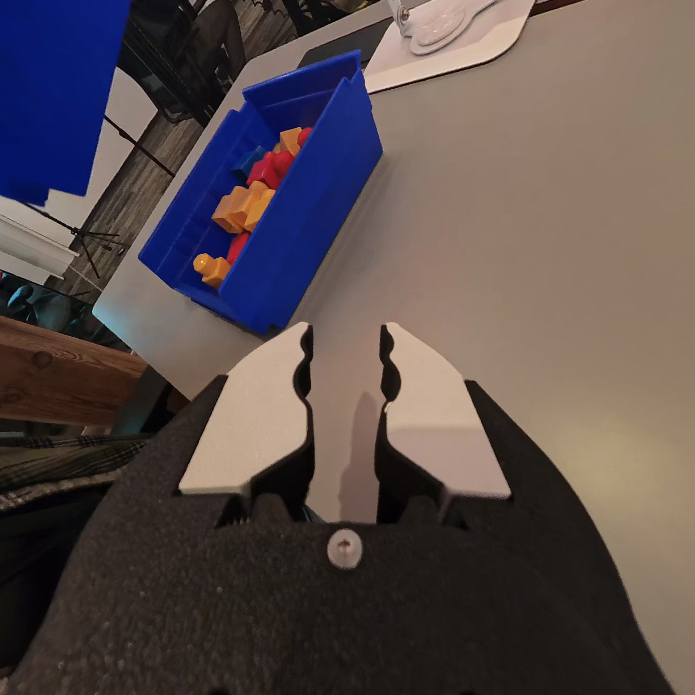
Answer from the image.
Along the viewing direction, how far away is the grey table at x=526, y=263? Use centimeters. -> 23.9 cm
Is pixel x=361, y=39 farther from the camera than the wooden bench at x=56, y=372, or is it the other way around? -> the wooden bench at x=56, y=372
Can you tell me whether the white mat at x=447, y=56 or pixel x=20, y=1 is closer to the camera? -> pixel x=20, y=1
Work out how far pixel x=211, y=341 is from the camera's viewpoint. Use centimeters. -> 41.0 cm
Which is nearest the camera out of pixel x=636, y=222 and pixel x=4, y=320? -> pixel x=636, y=222
